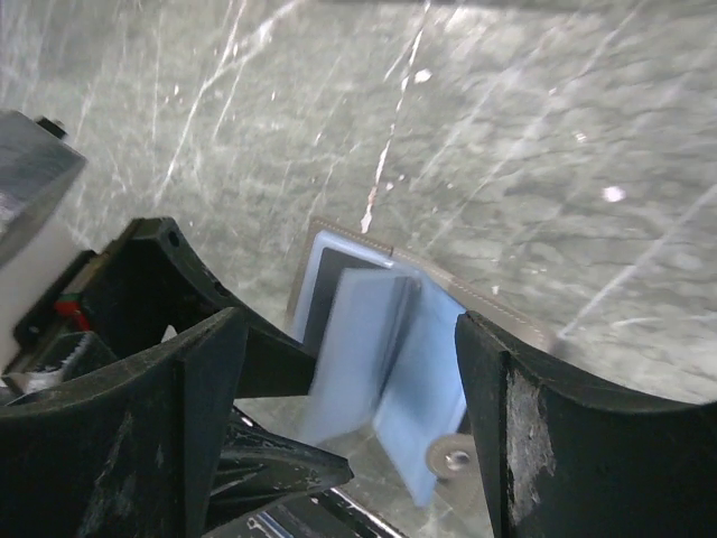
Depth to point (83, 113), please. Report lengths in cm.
40.7 cm
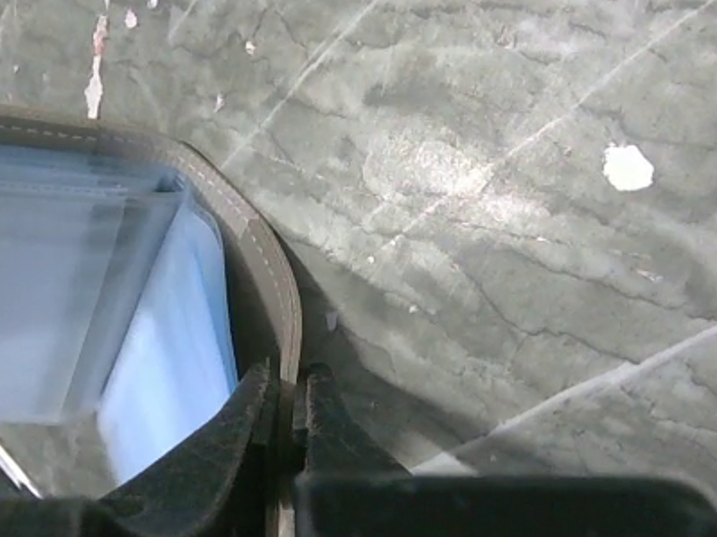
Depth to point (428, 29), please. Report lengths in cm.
11.9 cm
